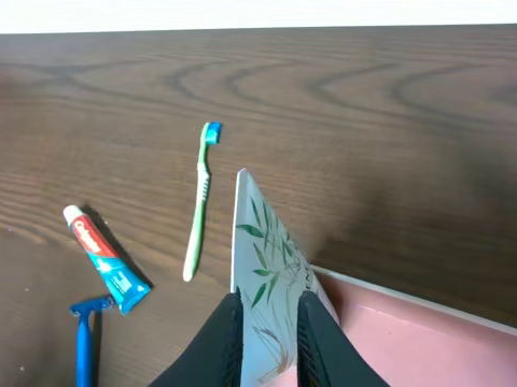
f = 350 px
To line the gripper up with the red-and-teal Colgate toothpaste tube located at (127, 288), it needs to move 138 mm to the left.
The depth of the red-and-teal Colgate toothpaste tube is 337 mm.
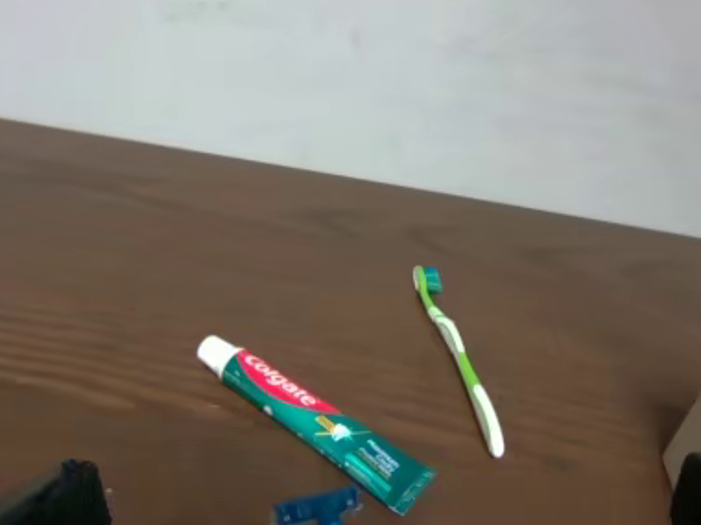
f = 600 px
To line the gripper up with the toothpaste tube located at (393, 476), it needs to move 9 mm to the right.
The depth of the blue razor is 281 mm.
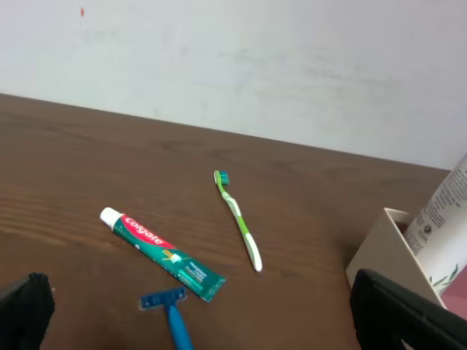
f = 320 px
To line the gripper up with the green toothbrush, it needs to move 38 mm to the right.
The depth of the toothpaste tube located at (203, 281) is 292 mm.
